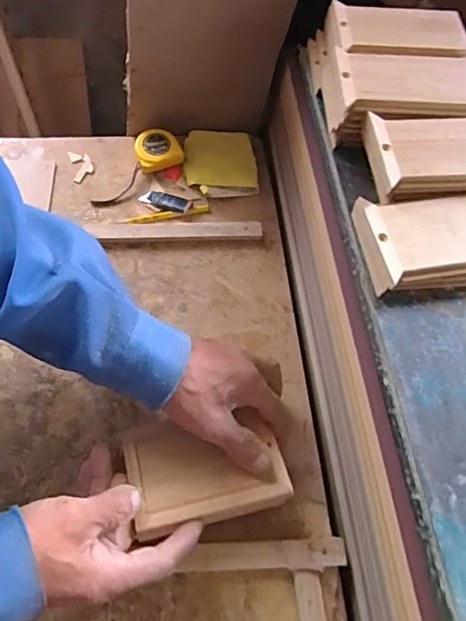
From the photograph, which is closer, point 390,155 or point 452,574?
point 452,574

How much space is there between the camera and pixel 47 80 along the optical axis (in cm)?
121.5

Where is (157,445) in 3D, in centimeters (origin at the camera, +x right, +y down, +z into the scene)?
(-6.8, 10.9, 44.5)

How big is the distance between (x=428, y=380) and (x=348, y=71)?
0.258 m

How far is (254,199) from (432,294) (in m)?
0.266

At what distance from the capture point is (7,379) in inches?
19.36

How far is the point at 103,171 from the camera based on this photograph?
601mm

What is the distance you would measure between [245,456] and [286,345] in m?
0.158

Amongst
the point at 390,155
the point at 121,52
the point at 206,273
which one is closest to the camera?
the point at 390,155

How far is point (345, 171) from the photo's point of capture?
0.451 m

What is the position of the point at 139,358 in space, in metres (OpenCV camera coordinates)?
(-0.073, 0.032, 0.379)

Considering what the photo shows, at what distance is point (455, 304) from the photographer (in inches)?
16.30

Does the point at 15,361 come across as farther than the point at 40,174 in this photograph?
No

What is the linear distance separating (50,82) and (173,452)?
1166 mm

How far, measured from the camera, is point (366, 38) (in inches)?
17.14

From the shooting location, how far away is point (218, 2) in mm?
466

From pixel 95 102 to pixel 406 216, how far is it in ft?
3.997

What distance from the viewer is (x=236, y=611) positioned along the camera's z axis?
465mm

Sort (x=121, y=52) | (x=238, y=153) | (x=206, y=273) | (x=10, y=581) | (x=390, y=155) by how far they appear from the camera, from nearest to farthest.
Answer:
1. (x=10, y=581)
2. (x=390, y=155)
3. (x=206, y=273)
4. (x=238, y=153)
5. (x=121, y=52)

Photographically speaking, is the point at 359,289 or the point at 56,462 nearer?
the point at 359,289

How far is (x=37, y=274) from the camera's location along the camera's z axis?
360 millimetres

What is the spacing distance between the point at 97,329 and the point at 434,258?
0.838 feet

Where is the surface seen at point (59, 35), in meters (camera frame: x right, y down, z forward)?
(-0.458, -0.731, 1.154)
